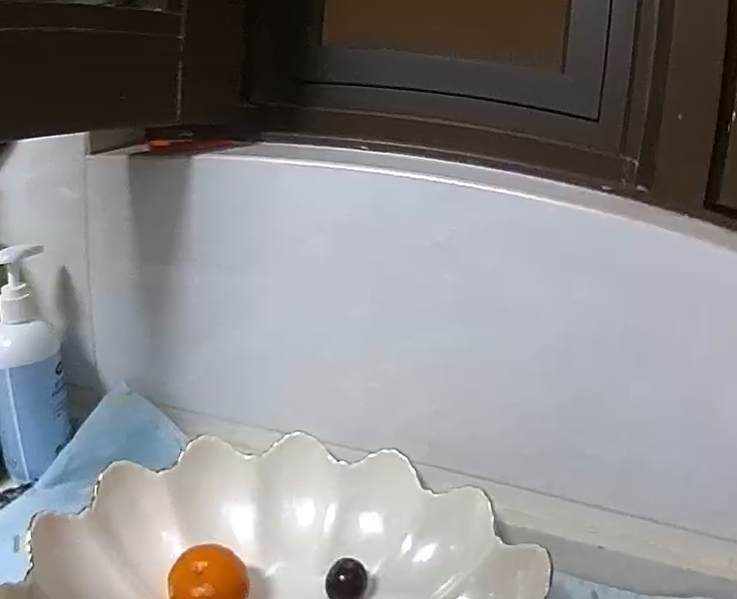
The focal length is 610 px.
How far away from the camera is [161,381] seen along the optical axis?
1.409 ft

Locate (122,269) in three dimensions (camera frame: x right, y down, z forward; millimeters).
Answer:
(-172, -28, 413)

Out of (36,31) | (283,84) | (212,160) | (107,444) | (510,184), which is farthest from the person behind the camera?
(283,84)

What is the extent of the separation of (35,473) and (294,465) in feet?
0.664

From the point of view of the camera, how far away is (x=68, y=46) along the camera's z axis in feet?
0.893

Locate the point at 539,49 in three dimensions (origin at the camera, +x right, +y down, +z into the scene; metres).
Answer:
(0.134, -0.206, 0.452)

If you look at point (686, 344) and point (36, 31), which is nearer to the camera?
point (36, 31)

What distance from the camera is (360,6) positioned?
0.479 metres

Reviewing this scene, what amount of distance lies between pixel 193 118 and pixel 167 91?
2.8 cm

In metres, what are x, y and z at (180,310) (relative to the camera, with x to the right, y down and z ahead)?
(-0.128, 0.004, 0.410)

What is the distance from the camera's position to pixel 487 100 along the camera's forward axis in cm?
46.9

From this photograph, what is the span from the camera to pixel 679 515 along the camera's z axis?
13.89 inches

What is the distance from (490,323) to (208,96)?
22.4cm

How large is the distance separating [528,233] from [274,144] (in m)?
0.175

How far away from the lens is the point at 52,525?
0.920 feet

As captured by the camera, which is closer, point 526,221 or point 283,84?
point 526,221

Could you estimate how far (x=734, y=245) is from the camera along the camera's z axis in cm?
32.1

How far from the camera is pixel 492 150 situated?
17.61 inches

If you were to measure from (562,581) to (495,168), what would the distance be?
0.270m

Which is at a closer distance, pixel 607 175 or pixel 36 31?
pixel 36 31

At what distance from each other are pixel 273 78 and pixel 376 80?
84 mm

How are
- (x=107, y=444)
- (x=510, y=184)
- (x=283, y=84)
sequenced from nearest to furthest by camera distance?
(x=510, y=184) → (x=107, y=444) → (x=283, y=84)

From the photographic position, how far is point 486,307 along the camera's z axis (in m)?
0.356
